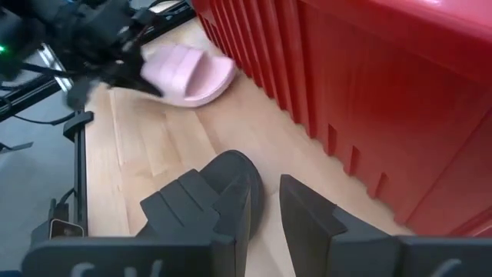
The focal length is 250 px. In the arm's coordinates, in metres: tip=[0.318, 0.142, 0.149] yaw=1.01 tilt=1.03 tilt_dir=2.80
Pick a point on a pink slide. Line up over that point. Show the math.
Pink slide: pixel (192, 75)
Going straight down, the gripper lands at: (314, 256)
Error right in the picture ≈ -0.134 m
Error up in the picture ≈ 0.250 m
Picture right, in the arm's axes = (cos(yaw), sin(yaw)) = (cos(1.01), sin(1.01)) = (0.532, 0.847)
Picture up, in the arm's axes = (-sin(yaw), cos(yaw)) = (-0.847, 0.532)
Move = error right * picture right + error up * picture up = -0.134 * (0.532, 0.847) + 0.250 * (-0.847, 0.532) = (-0.283, 0.020) m
Goal = tip + move = (0.318, 0.142) + (-0.283, 0.020) = (0.035, 0.162) m
Length of the move = sqrt((-0.283)^2 + 0.020^2) = 0.284 m
Already lined up (within 0.02 m)? 0.284 >= 0.02, so no
